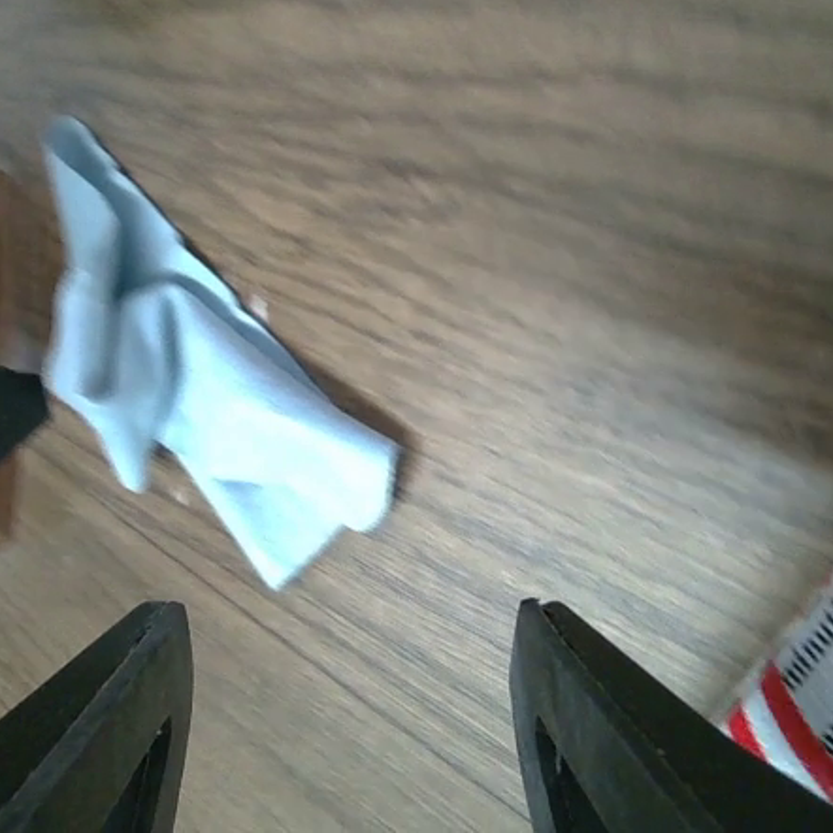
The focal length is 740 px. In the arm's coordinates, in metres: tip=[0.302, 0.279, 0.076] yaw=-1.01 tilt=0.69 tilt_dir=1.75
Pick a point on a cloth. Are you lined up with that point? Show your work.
Cloth: pixel (193, 381)
Where the gripper would land if lowered vertically: (541, 511)
Error right in the picture ≈ -0.088 m
Error up in the picture ≈ 0.016 m
Picture right, in the arm's axes = (cos(yaw), sin(yaw)) = (cos(-1.01), sin(-1.01)) = (0.532, -0.847)
Picture up, in the arm's axes = (-sin(yaw), cos(yaw)) = (0.847, 0.532)
Move = error right * picture right + error up * picture up = -0.088 * (0.532, -0.847) + 0.016 * (0.847, 0.532) = (-0.033, 0.083) m
Target = tip + move = (0.302, 0.279) + (-0.033, 0.083) = (0.269, 0.362) m
Distance to move = sqrt((-0.033)^2 + 0.083^2) = 0.089 m
Lined up (within 0.02 m)? 0.089 >= 0.02, so no
